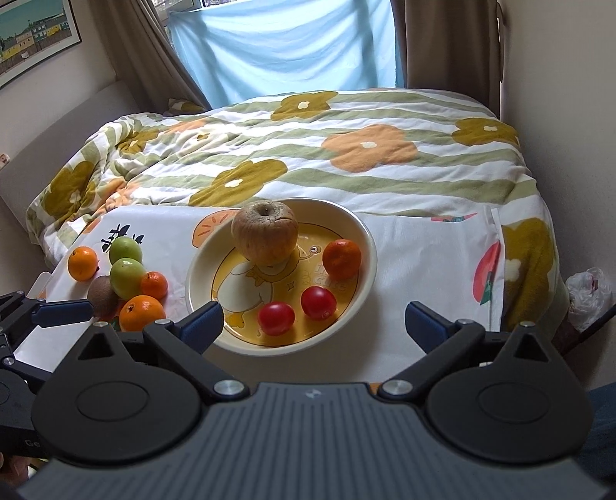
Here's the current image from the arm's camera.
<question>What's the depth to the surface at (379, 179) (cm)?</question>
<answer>70.3 cm</answer>
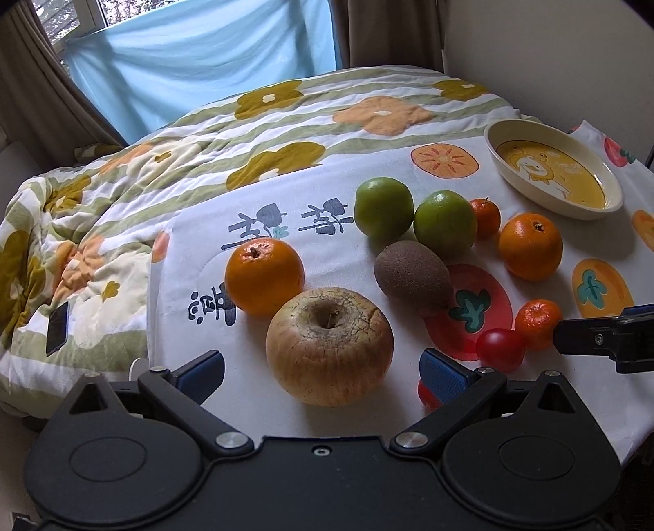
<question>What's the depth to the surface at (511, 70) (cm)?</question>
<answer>79.1 cm</answer>
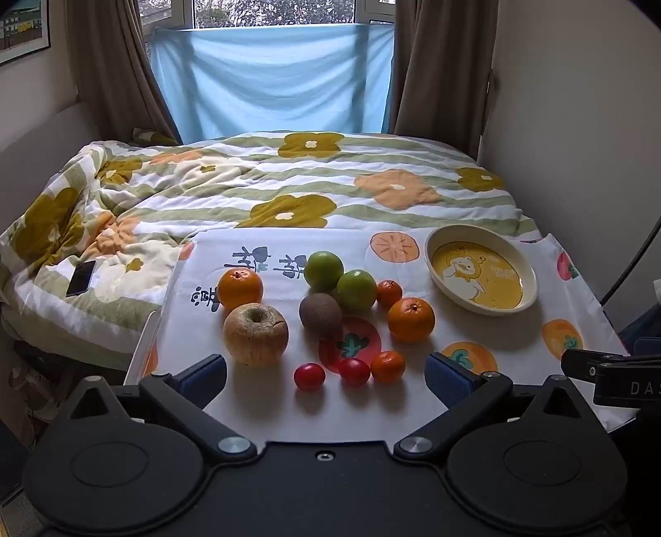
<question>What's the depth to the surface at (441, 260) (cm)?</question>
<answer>46.9 cm</answer>
